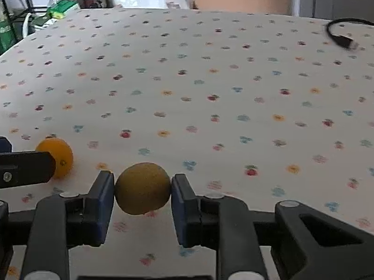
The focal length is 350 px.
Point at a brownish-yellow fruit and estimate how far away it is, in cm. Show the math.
Position in the image: (142, 188)
Endpoints: (142, 162), (142, 214)
Apparent size = 214 - 162 = 52 px
Actual size ≈ 2.1 cm
Depth = focal length × actual size / apparent size = 350 × 2.1 / 52 = 14.1 cm
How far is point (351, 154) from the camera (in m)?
0.19
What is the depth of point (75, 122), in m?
0.26
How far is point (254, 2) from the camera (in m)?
1.46
